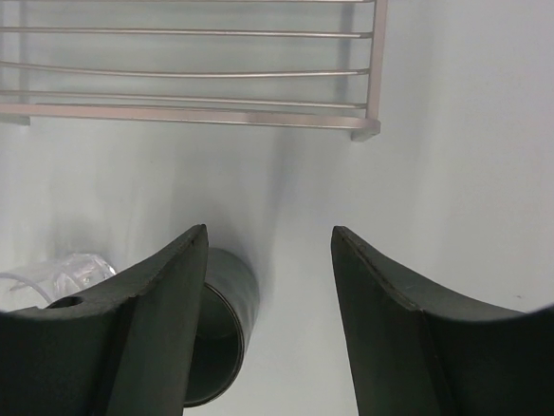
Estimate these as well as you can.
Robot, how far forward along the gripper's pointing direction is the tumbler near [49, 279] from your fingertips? around 0.03m
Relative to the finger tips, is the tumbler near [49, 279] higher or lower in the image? lower
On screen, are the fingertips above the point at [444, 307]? yes
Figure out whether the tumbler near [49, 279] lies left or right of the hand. left
